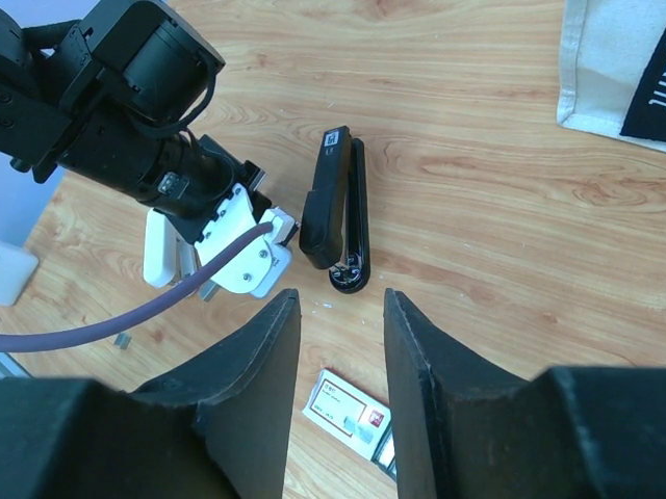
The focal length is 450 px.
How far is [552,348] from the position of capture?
298mm

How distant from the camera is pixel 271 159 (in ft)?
1.594

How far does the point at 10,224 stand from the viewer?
0.688 meters

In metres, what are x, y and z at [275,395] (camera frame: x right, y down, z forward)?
(-0.013, 0.032, 0.098)

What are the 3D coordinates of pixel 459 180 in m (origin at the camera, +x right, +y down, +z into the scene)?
(0.107, -0.058, 0.374)

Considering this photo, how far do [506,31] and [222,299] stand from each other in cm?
37.2

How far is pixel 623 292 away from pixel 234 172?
0.934 ft

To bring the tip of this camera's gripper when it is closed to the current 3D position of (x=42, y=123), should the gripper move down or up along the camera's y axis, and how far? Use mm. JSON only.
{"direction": "up", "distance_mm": 86}

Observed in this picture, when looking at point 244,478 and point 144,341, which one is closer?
point 244,478

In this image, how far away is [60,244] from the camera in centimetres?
61.3

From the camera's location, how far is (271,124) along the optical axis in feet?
1.661

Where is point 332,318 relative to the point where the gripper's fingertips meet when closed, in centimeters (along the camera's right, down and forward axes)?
(0.3, 4.2, 23.3)

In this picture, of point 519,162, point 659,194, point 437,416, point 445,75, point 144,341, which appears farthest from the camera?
point 144,341

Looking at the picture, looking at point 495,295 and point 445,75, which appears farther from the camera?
point 445,75

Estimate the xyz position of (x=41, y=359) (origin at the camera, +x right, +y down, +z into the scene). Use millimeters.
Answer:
(-353, 133, 543)

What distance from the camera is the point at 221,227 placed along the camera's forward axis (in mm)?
334

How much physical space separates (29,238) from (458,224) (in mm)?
622

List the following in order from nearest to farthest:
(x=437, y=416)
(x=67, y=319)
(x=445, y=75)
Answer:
1. (x=437, y=416)
2. (x=445, y=75)
3. (x=67, y=319)

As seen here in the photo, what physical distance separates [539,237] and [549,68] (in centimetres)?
15.6

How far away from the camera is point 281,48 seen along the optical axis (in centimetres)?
54.8

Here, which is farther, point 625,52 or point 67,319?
point 67,319

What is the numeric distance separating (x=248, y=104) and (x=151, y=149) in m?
0.267

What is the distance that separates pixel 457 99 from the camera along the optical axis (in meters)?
0.404

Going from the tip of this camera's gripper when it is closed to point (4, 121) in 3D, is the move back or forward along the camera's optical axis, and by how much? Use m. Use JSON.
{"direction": "forward", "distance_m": 0.083}

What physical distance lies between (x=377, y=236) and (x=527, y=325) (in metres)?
0.142

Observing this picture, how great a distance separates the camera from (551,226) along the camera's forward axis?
0.327 metres

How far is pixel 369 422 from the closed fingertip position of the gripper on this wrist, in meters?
0.208
